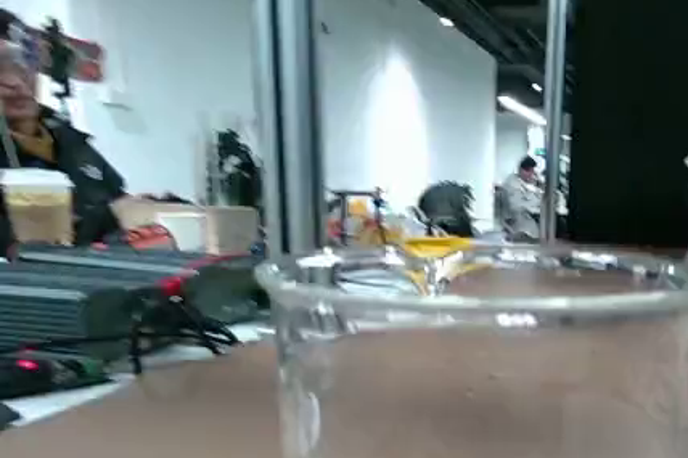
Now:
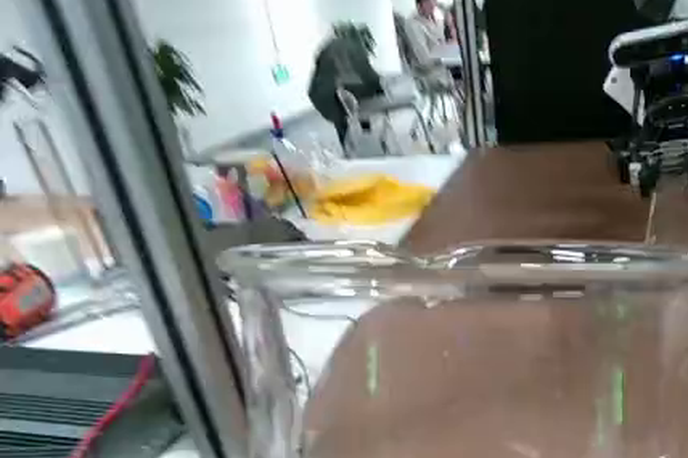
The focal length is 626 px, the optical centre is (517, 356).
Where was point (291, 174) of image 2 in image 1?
[385, 223]
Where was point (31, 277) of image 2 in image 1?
[162, 235]
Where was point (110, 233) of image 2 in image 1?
[263, 97]
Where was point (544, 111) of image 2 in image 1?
[609, 223]
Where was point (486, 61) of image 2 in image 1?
[565, 176]
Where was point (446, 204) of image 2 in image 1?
hidden
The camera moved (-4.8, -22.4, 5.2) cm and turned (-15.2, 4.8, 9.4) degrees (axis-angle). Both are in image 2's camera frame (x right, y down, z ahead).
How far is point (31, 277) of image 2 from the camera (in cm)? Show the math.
In image 1: (162, 235)
Lens distortion: small
Without the rotation = (162, 235) rotated by (15.2, -4.8, -9.4) degrees = (23, 113)
Shift in y = 113 − 277 = -164 px
Pixels from centre = 113 − 356 = -243 px
Depth = (focal length × move down − pixels from centre × move ahead) / shift = (626 × (-22.4) − (-243) × 5.2) / (-164) = (-14022.4 − (-1263.6)) / (-164) = -12758.8 / (-164) = 77.8 cm
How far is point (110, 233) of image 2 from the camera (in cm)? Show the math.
In image 1: (263, 97)
Lens distortion: small
Without the rotation = (263, 97) rotated by (15.2, -4.8, -9.4) degrees = (89, -82)
Shift in y = -82 − 233 = -315 px
Pixels from centre = -82 − 356 = -438 px
Depth = (focal length × move down − pixels from centre × move ahead) / shift = (626 × (-22.4) − (-438) × 5.2) / (-315) = (-14022.4 − (-2277.6)) / (-315) = -11744.8 / (-315) = 37.3 cm
